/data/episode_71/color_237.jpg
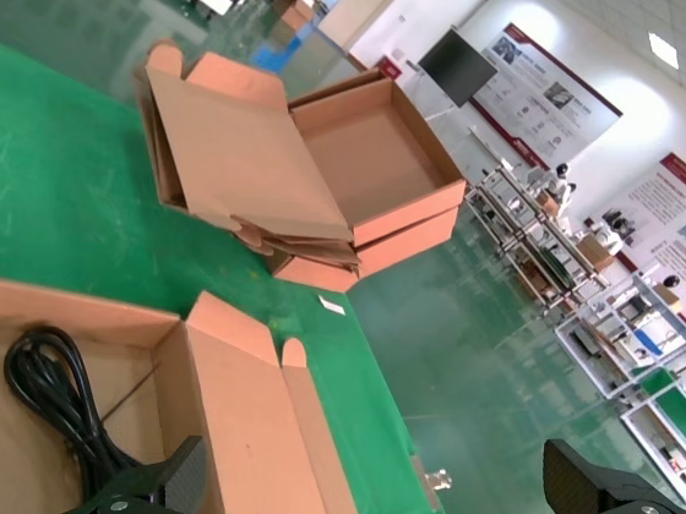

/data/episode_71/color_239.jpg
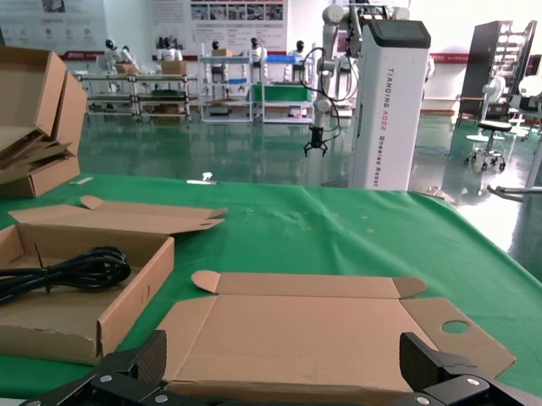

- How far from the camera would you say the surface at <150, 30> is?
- 5.85 metres.
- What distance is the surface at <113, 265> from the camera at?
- 0.44 metres.
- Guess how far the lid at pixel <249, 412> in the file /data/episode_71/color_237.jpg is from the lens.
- 0.49 metres.
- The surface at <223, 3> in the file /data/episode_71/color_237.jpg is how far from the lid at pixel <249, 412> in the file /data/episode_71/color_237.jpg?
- 4.78 metres.
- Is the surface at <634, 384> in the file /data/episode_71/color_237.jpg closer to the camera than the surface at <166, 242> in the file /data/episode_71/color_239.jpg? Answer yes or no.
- No.
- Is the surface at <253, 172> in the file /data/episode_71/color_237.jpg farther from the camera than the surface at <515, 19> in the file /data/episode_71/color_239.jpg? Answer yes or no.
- No.
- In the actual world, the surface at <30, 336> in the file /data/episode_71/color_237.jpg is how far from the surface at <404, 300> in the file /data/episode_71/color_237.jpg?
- 3.04 metres.
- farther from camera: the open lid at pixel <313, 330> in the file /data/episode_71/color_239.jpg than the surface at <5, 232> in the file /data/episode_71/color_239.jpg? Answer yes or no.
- No.
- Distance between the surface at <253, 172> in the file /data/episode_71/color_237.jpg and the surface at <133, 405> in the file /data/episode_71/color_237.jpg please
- 0.31 metres.
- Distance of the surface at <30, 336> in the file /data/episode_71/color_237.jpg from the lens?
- 0.40 metres.
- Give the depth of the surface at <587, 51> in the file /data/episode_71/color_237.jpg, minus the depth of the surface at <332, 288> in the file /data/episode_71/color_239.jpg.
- 6.37 metres.
